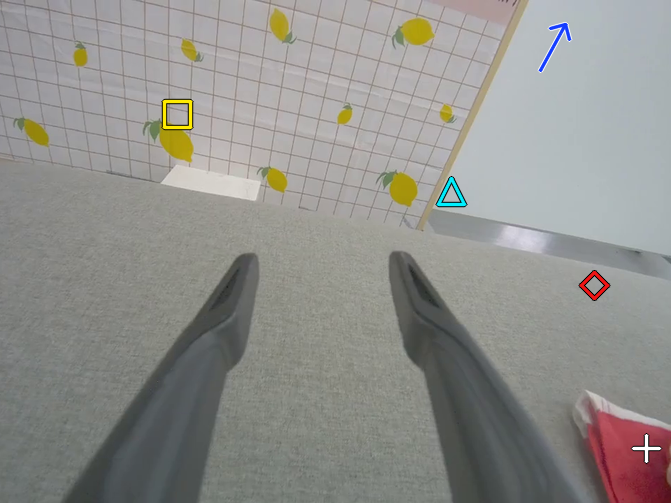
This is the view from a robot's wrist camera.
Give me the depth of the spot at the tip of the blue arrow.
870mm
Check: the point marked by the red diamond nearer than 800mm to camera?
yes
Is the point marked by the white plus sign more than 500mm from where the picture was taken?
no
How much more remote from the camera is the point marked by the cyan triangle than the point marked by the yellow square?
382mm
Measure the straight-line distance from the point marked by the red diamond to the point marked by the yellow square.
839mm
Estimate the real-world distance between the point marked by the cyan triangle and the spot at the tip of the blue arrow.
516mm
